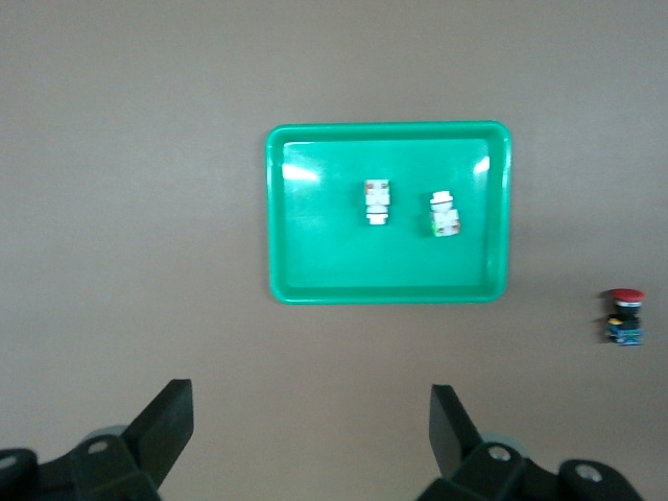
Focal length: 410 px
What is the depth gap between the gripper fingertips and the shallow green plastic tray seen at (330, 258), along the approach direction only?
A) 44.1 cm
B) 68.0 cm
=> A
